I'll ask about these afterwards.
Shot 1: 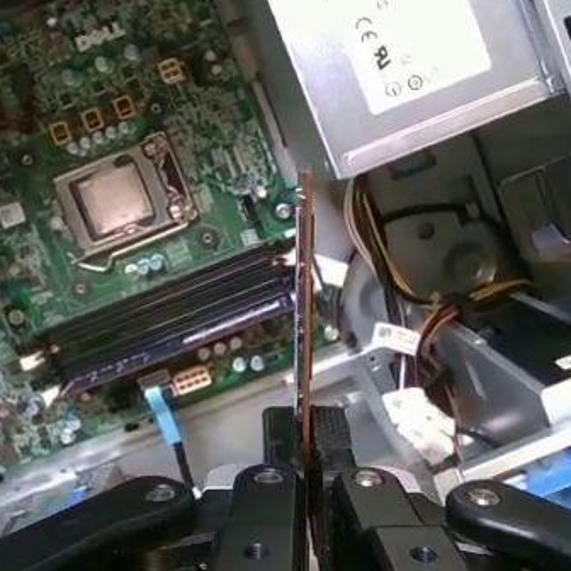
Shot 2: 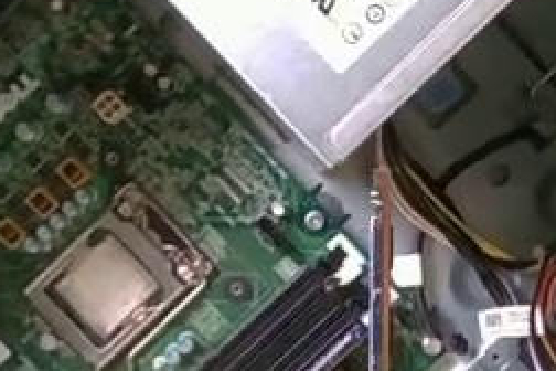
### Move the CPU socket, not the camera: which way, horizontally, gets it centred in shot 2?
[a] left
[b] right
[b] right

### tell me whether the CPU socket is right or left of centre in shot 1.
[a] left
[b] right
[a] left

